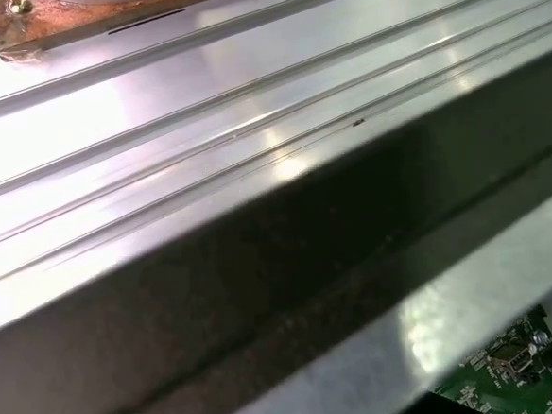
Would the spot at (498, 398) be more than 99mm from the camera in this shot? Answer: Yes
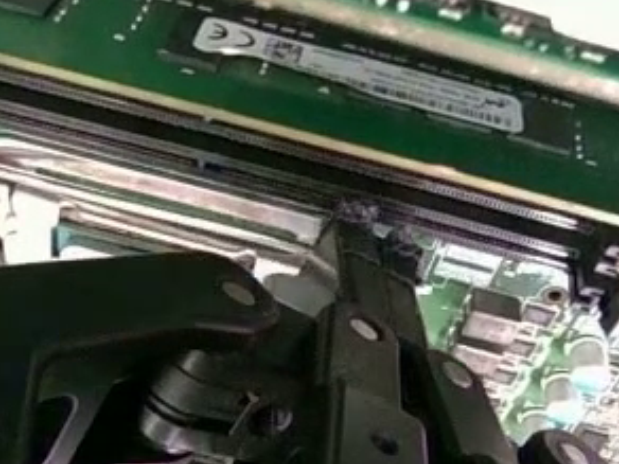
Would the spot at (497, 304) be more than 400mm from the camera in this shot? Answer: No
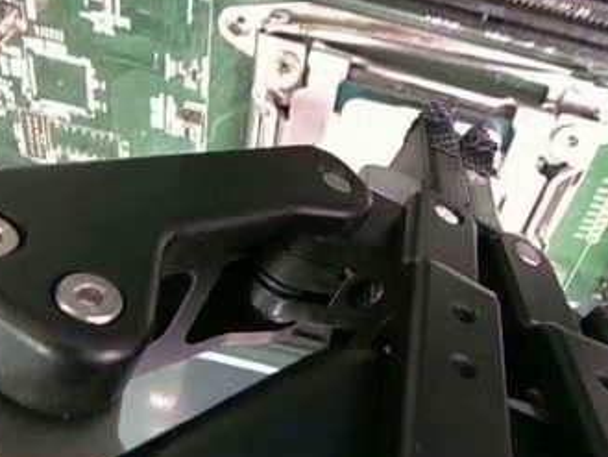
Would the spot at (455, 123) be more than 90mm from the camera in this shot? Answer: Yes
